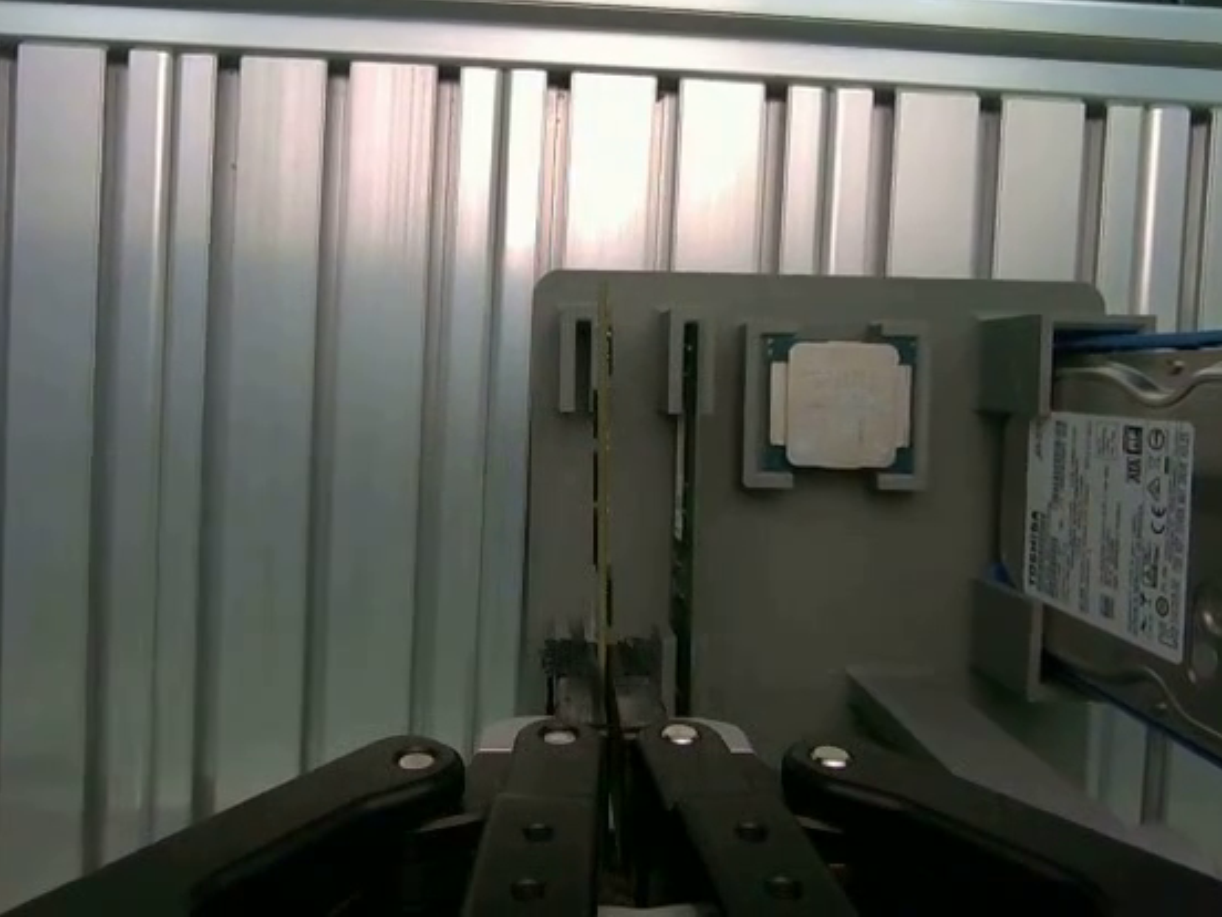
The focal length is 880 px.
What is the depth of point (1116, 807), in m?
0.329
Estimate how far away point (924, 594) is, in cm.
31.3
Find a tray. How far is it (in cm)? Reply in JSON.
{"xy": [829, 608], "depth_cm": 31.2}
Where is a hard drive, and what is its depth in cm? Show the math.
Location: (1125, 517)
Edge pixels: (1135, 353), (1135, 712)
Size in pixels = 712 - 353 = 359 px
Physical size ~ 10.0 cm
Depth = focal length * physical size / size in pixels = 880 * 10.0 / 359 = 24.5 cm
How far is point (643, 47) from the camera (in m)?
0.317
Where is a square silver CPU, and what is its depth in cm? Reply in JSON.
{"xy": [842, 404], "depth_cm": 29.8}
